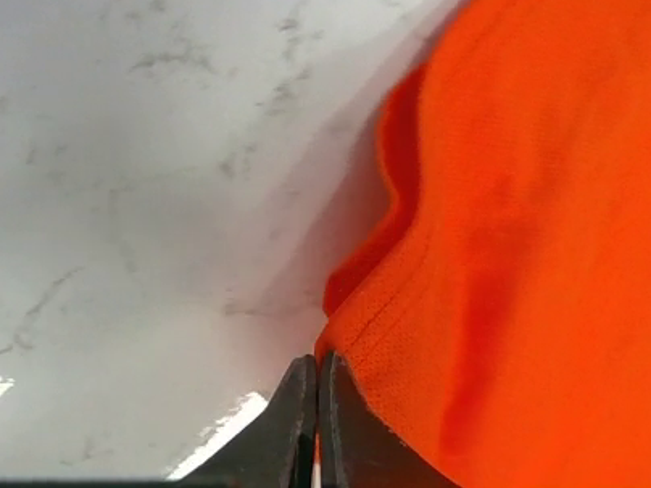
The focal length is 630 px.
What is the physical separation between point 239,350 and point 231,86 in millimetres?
73

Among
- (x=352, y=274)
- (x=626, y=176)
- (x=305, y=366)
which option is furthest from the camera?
(x=626, y=176)

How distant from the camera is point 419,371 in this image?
0.208m

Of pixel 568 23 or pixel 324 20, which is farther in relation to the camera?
pixel 568 23

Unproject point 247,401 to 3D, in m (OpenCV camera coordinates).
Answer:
(-0.023, 0.047, 0.186)

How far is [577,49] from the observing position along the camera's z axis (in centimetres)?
21.6

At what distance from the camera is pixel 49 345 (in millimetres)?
152

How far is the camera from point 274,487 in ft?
0.241

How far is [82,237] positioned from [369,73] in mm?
89

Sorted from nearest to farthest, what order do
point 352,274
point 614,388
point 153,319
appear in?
point 153,319, point 352,274, point 614,388

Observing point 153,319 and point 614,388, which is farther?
point 614,388

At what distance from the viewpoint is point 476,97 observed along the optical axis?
0.198 meters

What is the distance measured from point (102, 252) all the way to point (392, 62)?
0.095 meters

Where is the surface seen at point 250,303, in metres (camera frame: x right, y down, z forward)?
(-0.021, 0.017, 0.178)

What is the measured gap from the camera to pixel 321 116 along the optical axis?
0.175m

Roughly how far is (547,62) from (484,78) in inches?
1.10

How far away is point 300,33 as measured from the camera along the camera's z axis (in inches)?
6.54

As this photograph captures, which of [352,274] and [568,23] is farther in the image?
[568,23]

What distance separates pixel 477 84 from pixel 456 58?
1.2cm

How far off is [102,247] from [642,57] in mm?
198

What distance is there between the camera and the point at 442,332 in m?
0.212

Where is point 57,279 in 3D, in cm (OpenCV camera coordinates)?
(-6.4, 0.9, 14.9)

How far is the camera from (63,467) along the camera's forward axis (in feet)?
0.530
